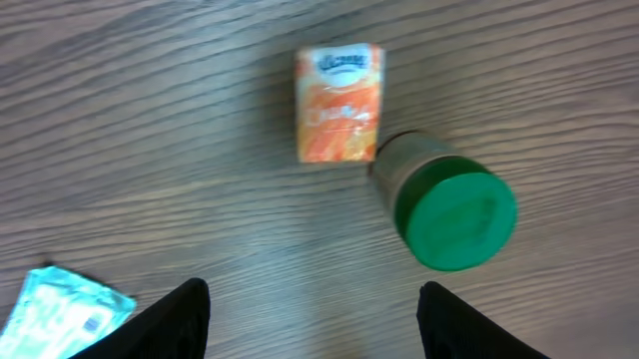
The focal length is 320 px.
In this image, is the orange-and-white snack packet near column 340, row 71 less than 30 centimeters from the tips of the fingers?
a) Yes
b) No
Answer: a)
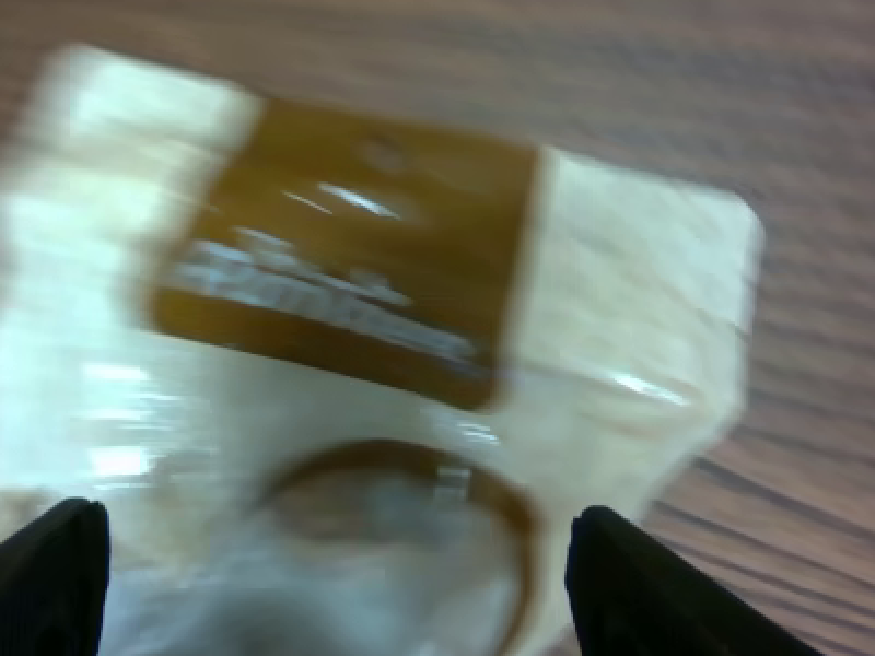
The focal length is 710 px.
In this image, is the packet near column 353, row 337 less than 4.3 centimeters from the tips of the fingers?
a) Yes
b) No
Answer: b)
